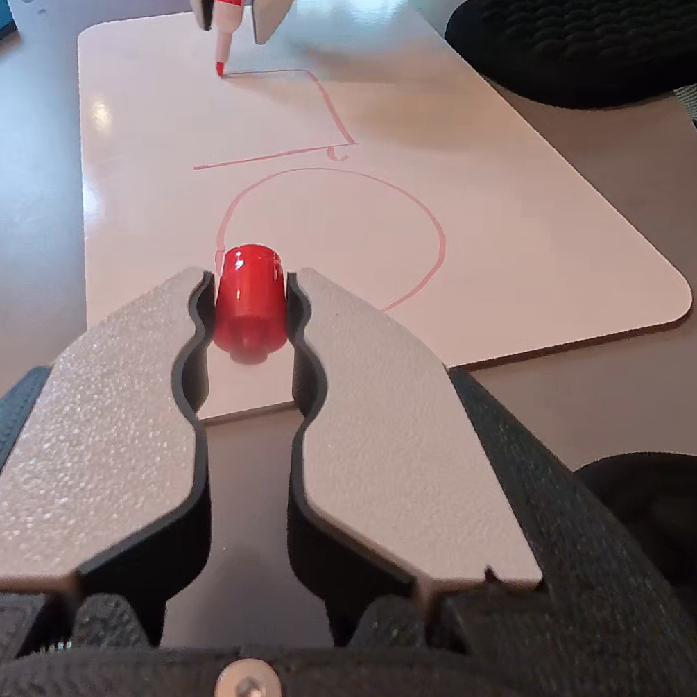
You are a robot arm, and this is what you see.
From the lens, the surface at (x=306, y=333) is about 0.103 m away.
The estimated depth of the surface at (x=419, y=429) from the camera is 0.088 m.
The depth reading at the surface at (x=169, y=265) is 0.221 m.
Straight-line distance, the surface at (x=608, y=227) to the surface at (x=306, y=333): 0.203 m.
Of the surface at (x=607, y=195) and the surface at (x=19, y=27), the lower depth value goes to the surface at (x=607, y=195).
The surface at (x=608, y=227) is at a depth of 0.262 m.
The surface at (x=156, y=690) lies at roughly 0.050 m from the camera.
